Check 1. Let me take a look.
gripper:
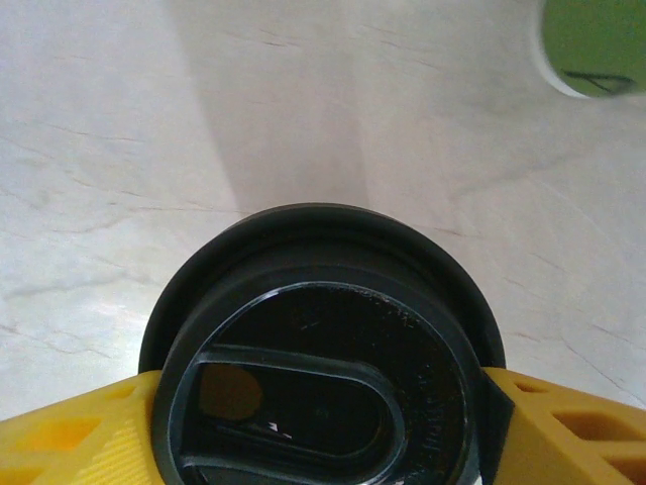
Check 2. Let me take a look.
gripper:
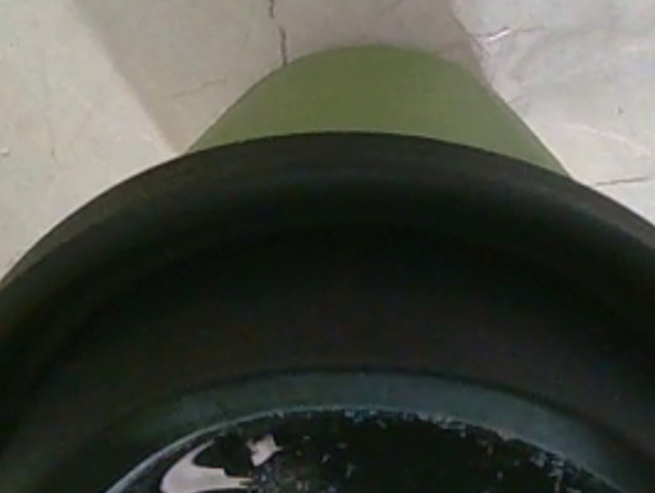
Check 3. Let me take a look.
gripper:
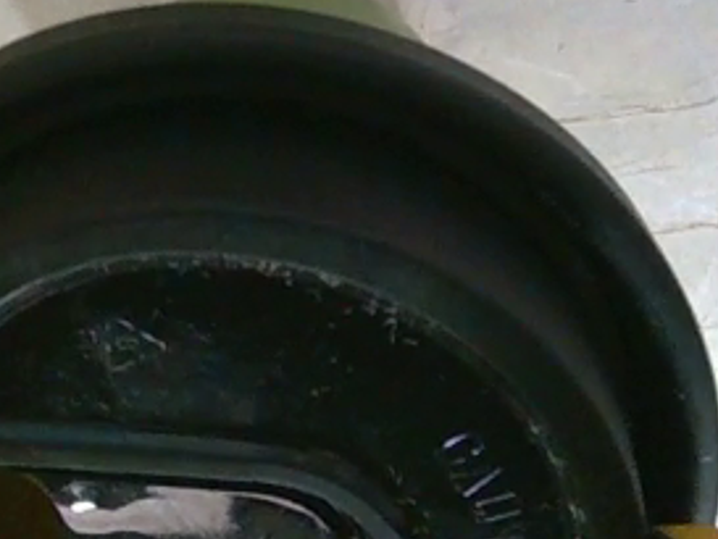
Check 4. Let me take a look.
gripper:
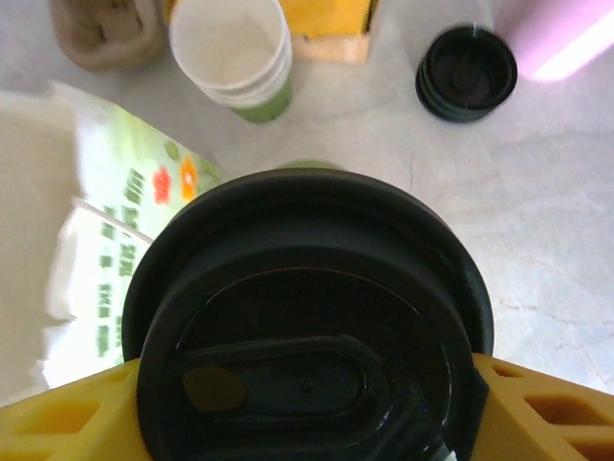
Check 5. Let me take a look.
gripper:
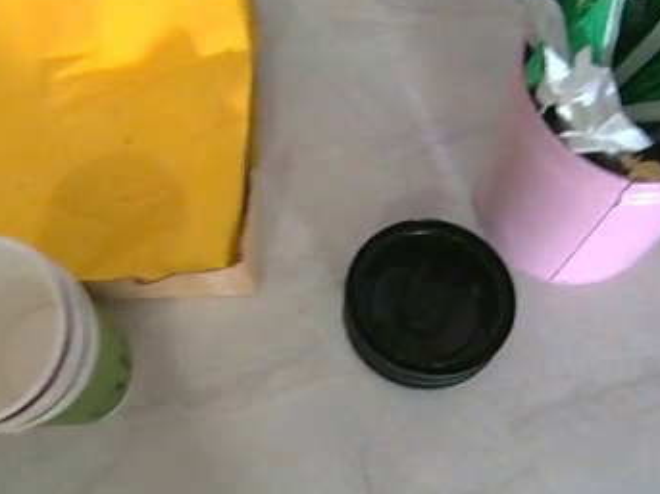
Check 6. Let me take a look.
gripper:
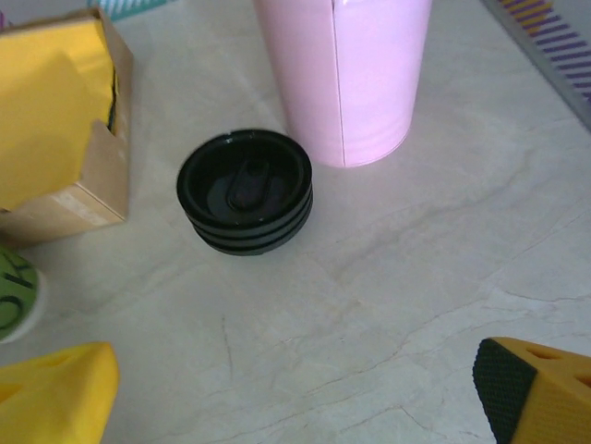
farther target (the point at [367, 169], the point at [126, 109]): The point at [126, 109].
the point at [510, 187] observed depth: 25.6 cm.
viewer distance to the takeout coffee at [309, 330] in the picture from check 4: 8.1 cm.
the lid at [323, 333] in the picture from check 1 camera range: 8.2 cm.
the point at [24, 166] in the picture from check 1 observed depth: 19.3 cm.
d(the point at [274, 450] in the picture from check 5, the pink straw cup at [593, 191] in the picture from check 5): 22.8 cm.
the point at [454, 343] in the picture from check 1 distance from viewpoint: 8.0 cm.
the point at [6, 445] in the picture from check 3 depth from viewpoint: 8.2 cm.
